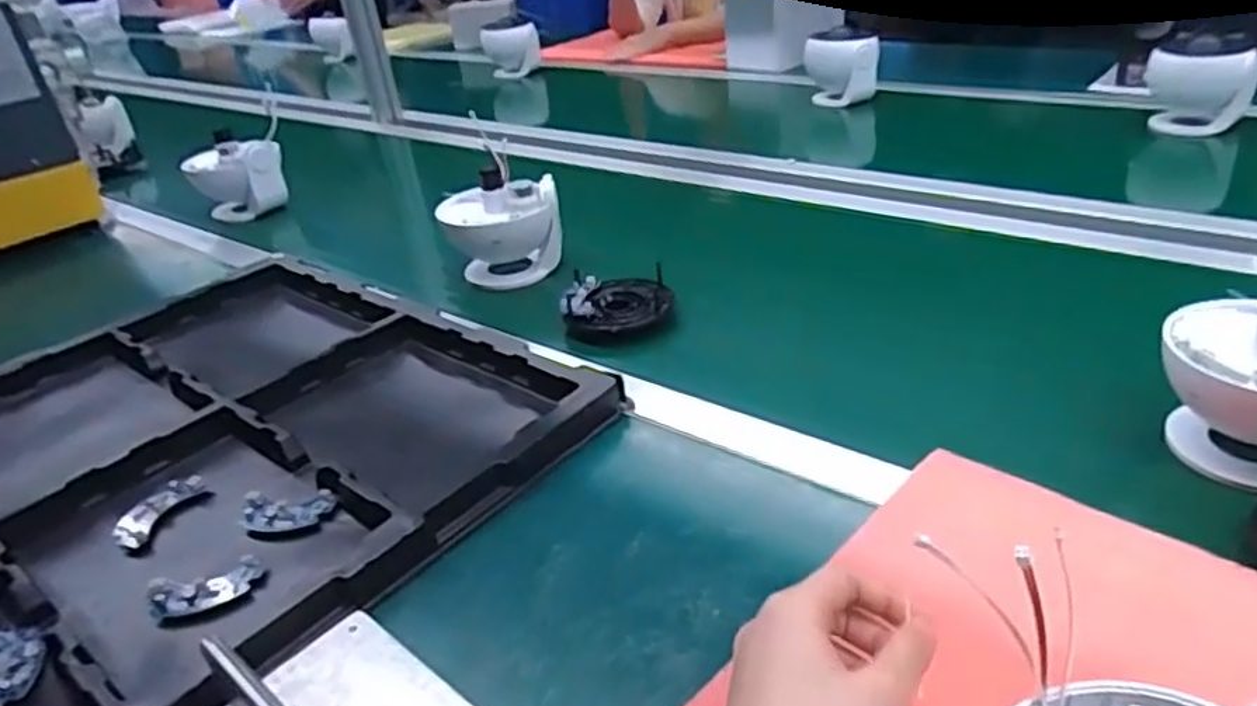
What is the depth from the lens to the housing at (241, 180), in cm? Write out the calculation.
Opposite edges: (180, 169), (283, 169)
True span across the line of sight ≈ 13.5 cm
Span in the image = 283 - 180 = 103 px
Focal length ≈ 820 px
Distance from the camera = focal length * true span / span in the image = 820 * 13.5 / 103 = 107.5 cm
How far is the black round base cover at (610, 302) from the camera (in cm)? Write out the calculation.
Opposite edges: (560, 308), (674, 297)
True span across the line of sight ≈ 10.5 cm
Span in the image = sqrt((674 - 560)^2 + (308 - 297)^2) = 115 px
Distance from the camera = focal length * true span / span in the image = 820 * 10.5 / 115 = 74.9 cm
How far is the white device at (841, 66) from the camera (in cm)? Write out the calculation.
Opposite edges: (843, 24), (843, 108)
True span across the line of sight ≈ 13.6 cm
Span in the image = 108 - 24 = 84 px
Distance from the camera = focal length * true span / span in the image = 820 * 13.6 / 84 = 132.8 cm
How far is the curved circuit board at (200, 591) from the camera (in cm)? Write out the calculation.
Opposite edges: (148, 601), (267, 570)
True span across the line of sight ≈ 7.3 cm
Span in the image = sqrt((267 - 148)^2 + (601 - 570)^2) = 123 px
Distance from the camera = focal length * true span / span in the image = 820 * 7.3 / 123 = 48.7 cm
